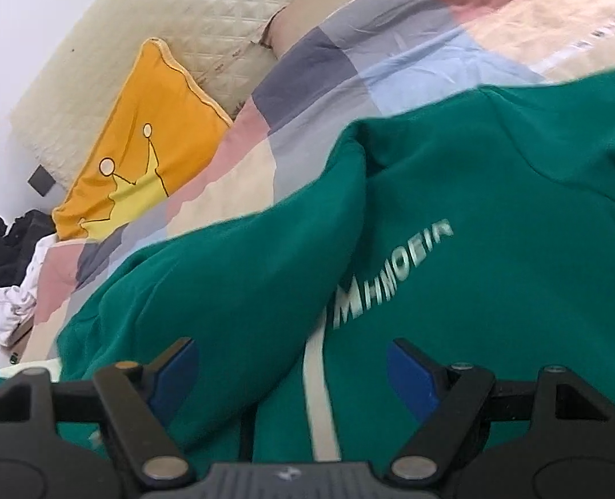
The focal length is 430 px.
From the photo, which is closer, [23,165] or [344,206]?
[344,206]

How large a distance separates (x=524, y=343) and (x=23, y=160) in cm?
159.0

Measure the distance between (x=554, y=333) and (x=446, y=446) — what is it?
0.13 metres

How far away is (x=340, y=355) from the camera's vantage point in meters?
0.25

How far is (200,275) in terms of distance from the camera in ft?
1.00

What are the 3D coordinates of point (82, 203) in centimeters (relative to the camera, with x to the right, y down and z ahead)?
(-60.8, -12.4, 103.0)

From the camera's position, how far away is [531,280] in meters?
0.18

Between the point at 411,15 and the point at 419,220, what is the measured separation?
1.415ft

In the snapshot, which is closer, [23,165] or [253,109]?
[253,109]

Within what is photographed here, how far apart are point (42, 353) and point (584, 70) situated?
1019 mm

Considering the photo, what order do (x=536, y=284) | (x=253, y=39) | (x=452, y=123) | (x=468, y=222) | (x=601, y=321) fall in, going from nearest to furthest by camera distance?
(x=601, y=321), (x=536, y=284), (x=468, y=222), (x=452, y=123), (x=253, y=39)

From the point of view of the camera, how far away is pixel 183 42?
36.18 inches

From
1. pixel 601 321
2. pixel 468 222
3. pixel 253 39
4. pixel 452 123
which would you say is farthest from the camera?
pixel 253 39

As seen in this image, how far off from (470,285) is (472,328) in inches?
1.11

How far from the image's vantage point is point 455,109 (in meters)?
0.31

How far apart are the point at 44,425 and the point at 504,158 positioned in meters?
0.28

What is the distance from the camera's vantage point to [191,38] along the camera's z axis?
913mm

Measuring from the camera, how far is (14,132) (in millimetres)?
1180

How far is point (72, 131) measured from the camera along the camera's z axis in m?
1.07

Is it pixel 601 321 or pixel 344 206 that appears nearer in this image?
pixel 601 321

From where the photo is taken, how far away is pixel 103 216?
0.96m

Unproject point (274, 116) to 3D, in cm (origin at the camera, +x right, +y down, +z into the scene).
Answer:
(-5.3, -21.5, 66.2)

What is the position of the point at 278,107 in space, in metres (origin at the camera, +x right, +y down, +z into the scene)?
(-0.047, -0.231, 0.660)
